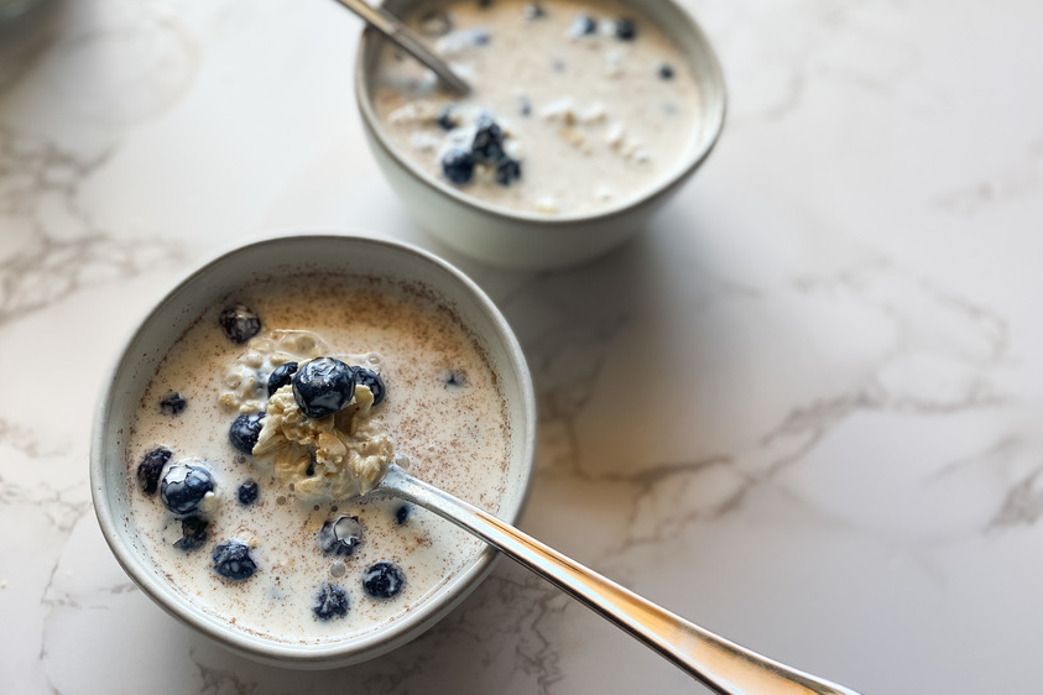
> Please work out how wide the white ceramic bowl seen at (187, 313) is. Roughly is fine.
The white ceramic bowl seen at (187, 313): about 137 millimetres.
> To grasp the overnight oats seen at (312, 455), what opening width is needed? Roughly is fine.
Somewhere near 116 millimetres.
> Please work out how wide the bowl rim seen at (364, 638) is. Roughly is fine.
It measures about 126 millimetres.
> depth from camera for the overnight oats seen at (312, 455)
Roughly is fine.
Its depth is about 423 millimetres.
